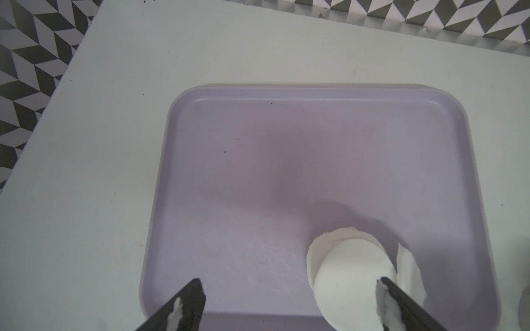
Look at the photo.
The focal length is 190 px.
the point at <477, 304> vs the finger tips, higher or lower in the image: Lower.
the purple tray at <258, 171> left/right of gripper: Left.
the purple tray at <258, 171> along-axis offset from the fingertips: 12.0 cm.
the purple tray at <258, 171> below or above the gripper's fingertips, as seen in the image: Above.
